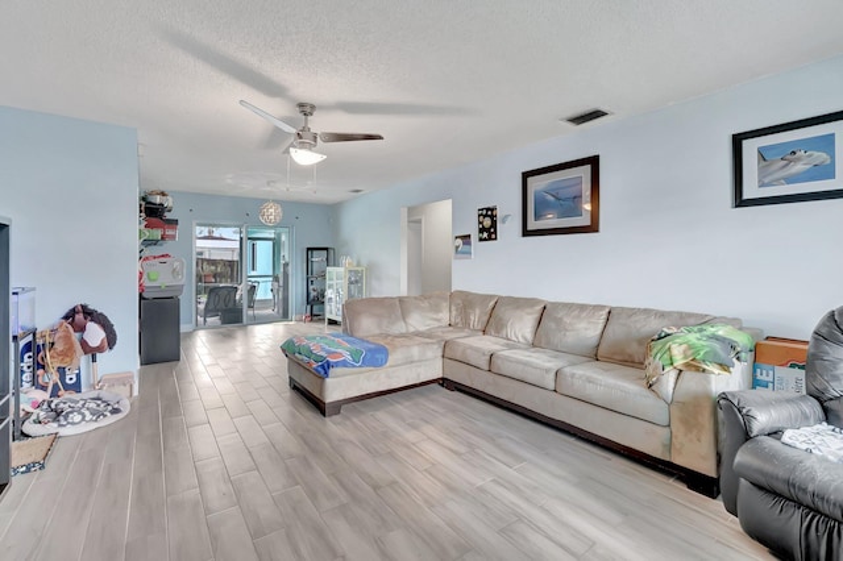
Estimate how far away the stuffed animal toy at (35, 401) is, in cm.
312.5
